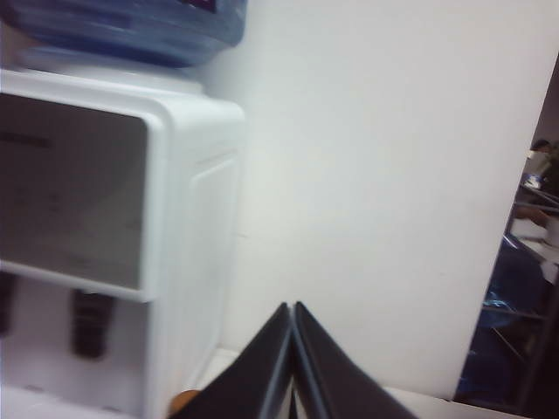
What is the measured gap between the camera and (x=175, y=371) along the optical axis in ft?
1.418

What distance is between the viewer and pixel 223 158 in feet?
1.568

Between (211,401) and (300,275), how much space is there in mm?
547

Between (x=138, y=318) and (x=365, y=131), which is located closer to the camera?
(x=138, y=318)

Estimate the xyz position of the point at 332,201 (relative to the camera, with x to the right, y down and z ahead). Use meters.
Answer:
(0.068, -0.010, 0.563)

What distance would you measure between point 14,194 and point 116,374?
223mm

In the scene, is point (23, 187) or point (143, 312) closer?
point (23, 187)

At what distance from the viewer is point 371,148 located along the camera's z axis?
536 mm

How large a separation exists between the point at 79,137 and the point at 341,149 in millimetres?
331

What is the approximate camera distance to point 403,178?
1.777ft

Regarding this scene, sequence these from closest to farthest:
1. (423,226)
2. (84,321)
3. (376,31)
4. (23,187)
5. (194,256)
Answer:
(23,187) < (84,321) < (194,256) < (376,31) < (423,226)

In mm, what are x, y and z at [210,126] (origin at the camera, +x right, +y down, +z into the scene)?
(-77, -85, 412)

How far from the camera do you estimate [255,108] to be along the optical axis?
540 mm

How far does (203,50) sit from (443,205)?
36.7 cm

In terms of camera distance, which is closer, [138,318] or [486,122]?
[138,318]

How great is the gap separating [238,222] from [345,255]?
16.6 cm

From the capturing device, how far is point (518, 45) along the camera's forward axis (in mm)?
482

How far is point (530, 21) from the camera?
47.3cm

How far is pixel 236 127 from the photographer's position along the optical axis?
0.508 m

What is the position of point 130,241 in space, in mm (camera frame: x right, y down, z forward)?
(-129, 28, 334)

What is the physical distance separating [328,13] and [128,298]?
1.320ft

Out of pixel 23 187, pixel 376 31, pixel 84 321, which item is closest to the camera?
pixel 23 187

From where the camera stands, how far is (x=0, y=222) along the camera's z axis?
0.340 m
